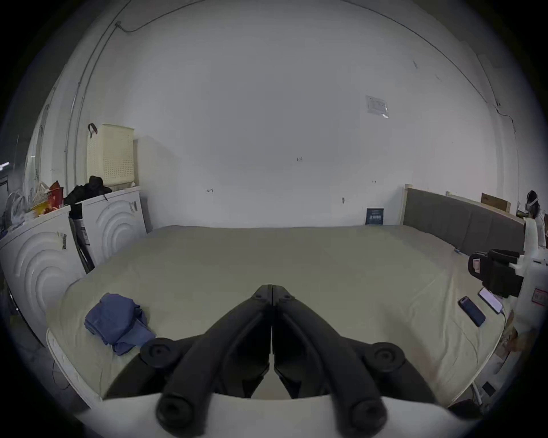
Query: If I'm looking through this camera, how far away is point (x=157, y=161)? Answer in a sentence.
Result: Point (x=157, y=161) sits about 40.8 inches away.
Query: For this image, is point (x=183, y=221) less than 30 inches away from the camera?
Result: no
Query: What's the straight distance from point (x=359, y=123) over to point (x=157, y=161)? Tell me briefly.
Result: Straight line: 63.6 inches.
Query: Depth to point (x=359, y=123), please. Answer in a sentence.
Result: That's 38.5 inches.
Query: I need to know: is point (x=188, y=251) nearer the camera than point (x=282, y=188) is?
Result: yes
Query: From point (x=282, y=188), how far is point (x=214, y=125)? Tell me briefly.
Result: About 26.9 inches.
